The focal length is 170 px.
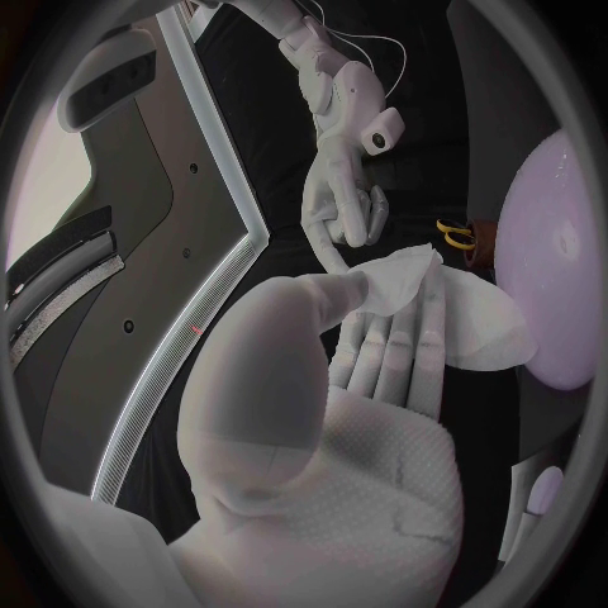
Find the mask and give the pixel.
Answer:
[485,324]

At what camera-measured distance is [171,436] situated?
0.836 meters

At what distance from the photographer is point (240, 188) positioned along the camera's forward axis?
137.5 cm

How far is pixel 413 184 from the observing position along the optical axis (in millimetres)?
876

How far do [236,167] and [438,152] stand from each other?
5.103ft

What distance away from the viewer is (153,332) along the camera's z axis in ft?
3.261

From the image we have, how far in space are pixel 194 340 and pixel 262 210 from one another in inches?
46.26

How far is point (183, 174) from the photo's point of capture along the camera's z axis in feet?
3.169

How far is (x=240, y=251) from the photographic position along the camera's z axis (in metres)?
1.524

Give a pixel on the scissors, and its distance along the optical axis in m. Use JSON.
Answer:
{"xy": [456, 234], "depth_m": 0.261}

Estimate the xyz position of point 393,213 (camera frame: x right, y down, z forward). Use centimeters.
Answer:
(61.4, -51.2, 105.2)

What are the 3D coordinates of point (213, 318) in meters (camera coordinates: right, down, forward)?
(-0.805, 0.096, 1.388)

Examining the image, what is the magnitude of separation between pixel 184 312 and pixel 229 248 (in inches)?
23.29

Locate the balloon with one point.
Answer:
[564,252]

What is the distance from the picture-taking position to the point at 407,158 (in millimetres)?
804

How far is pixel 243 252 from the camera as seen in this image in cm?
155.9

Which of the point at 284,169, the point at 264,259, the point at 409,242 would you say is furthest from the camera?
the point at 264,259

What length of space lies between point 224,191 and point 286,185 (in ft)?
1.772

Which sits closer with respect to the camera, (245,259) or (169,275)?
(169,275)
